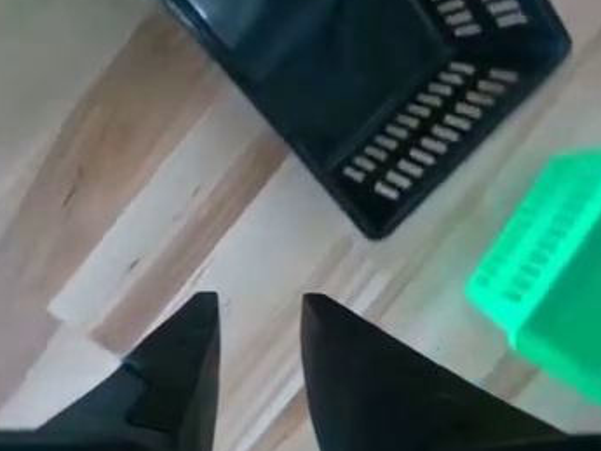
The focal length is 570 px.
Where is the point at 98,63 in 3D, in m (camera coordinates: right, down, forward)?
(-0.084, -0.067, 0.224)

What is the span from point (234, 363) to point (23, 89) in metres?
0.165

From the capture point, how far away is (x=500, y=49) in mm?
255

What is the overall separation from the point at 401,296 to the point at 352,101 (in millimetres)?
109

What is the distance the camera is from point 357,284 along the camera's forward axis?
0.302 meters

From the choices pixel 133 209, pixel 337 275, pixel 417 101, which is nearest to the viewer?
pixel 133 209

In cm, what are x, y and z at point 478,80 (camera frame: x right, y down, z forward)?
(7.5, -6.2, 25.5)

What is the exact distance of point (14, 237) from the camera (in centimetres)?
23.0

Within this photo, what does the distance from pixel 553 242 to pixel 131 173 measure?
0.640 feet

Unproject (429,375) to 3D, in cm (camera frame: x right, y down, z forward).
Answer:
(1.6, 1.9, 7.5)

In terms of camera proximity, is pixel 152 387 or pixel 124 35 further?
pixel 124 35

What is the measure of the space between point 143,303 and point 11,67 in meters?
0.120

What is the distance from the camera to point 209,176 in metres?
0.256

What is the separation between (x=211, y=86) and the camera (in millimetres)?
245

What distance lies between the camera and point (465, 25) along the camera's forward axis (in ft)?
0.853

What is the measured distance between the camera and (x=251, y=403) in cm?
29.9

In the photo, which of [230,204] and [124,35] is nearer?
[124,35]

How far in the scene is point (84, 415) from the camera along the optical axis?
5.9 centimetres

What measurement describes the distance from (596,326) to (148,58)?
0.987 feet

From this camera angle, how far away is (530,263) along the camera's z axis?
0.283 metres

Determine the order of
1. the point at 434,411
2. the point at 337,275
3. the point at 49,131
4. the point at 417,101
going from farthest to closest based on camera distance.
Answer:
the point at 337,275 > the point at 417,101 > the point at 49,131 > the point at 434,411

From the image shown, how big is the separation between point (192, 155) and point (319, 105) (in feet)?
0.209

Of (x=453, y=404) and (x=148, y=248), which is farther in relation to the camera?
(x=148, y=248)
